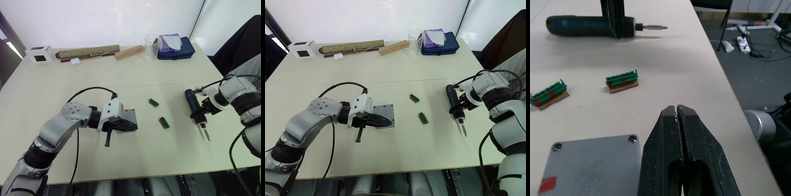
Out of the lid @ (590,163) and the point at (632,113), the one further from the camera is the point at (632,113).
In camera coordinates, the point at (623,182) has a depth of 11 cm.
Between the point at (770,123) and the point at (703,76), the one that comes first in depth is the point at (703,76).
In the comparison between the point at (762,173) and the point at (614,167), the closer to the camera is the point at (614,167).
As the crow flies, the point at (703,76) to the lid @ (590,163) is 20 cm.
The camera is separated from the point at (764,123) by 33 cm.
